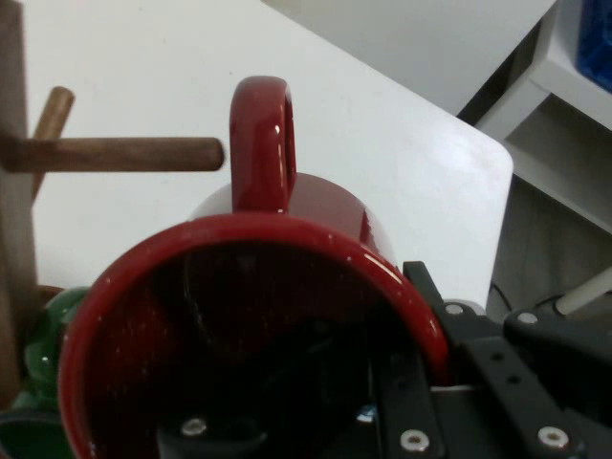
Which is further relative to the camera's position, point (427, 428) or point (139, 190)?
point (139, 190)

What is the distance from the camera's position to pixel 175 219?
18.75 inches

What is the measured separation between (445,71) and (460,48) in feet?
0.182

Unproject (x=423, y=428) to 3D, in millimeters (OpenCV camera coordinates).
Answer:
(20, 34, 98)

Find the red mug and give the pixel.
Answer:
(316,215)

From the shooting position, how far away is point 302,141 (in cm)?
56.6

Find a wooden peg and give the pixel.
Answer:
(115,154)

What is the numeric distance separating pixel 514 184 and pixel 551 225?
13.8 centimetres

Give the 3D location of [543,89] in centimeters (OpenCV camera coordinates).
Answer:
(40.7, -23.9, 100.2)

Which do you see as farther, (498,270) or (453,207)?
(498,270)

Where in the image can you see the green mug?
(43, 330)

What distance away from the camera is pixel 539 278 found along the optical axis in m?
1.376

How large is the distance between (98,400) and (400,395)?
0.082m

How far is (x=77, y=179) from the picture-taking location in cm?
46.5

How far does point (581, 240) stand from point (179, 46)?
126.0cm

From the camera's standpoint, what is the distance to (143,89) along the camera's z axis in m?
0.533

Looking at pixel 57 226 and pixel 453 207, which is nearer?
pixel 57 226

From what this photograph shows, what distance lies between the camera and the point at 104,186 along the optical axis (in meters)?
0.470

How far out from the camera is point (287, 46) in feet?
2.062

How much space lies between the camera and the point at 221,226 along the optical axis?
128 millimetres
